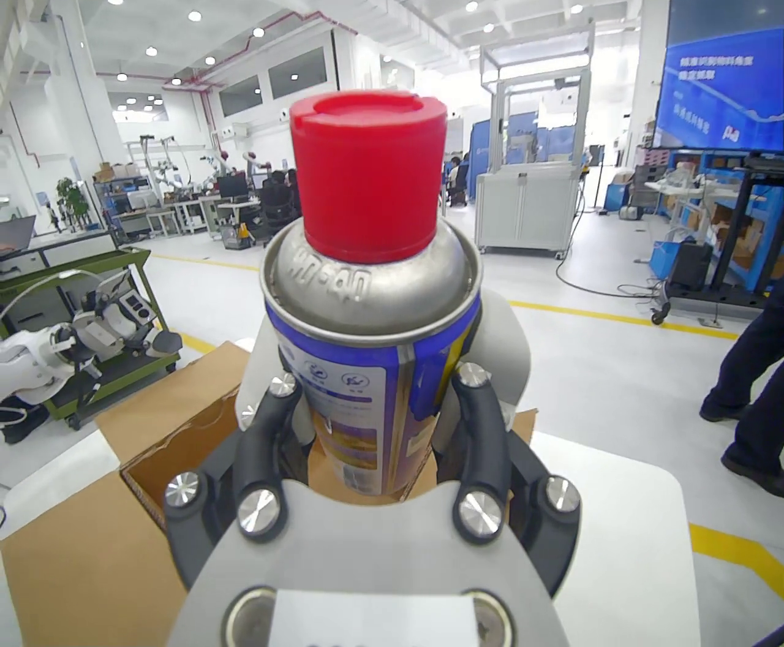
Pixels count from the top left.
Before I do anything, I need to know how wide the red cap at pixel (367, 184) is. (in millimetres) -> About 32 millimetres
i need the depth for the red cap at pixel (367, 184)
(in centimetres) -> About 6.0 centimetres
